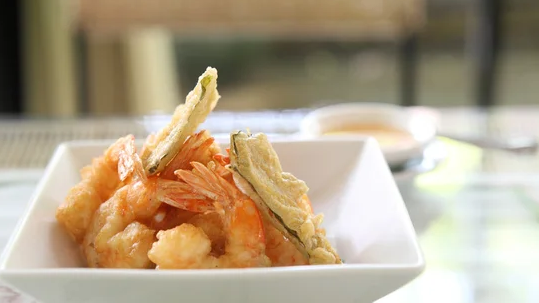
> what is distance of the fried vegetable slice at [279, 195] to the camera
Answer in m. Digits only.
0.451
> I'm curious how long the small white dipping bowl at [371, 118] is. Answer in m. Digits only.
0.079
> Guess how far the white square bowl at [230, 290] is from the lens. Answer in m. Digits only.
0.419
